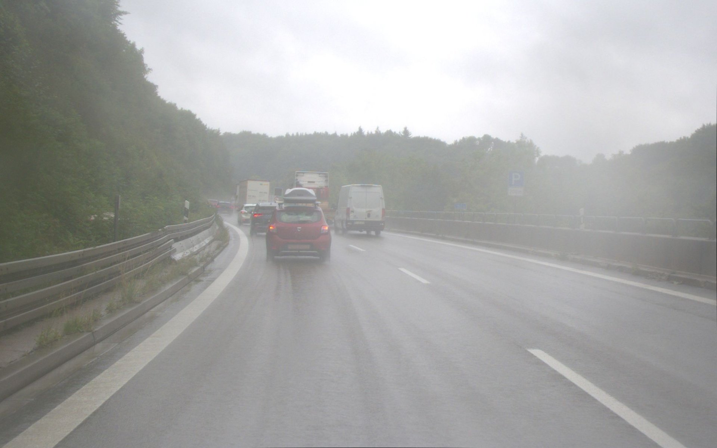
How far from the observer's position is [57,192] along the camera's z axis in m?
24.1

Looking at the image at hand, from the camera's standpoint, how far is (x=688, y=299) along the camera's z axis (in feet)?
69.9

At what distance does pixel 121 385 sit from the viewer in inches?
423

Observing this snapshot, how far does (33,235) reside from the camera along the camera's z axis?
51.6 feet

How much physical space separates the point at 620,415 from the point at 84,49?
206 ft

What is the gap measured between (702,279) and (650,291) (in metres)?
1.55

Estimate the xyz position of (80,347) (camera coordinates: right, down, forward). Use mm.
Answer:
(-2741, 1266, 12724)

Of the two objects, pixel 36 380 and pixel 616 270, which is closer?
pixel 36 380

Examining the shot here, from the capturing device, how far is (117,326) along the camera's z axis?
14.8 meters

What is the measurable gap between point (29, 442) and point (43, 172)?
13.3 metres

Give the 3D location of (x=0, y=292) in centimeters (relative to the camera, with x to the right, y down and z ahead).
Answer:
(-334, 68, 1200)

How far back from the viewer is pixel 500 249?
43.1 metres

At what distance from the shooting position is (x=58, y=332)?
12361mm

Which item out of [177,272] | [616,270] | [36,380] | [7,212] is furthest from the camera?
[616,270]

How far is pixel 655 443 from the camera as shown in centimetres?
838

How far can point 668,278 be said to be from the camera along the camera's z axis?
2599 centimetres

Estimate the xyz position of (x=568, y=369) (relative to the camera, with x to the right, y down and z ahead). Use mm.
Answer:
(2011, 1412, 12116)

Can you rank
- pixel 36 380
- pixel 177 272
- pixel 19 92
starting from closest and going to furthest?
1. pixel 36 380
2. pixel 177 272
3. pixel 19 92

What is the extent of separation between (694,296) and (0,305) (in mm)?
13153

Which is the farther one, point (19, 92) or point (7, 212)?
point (19, 92)

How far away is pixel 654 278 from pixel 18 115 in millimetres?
13398

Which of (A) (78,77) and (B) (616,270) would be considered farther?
(A) (78,77)

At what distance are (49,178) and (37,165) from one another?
6.85 ft
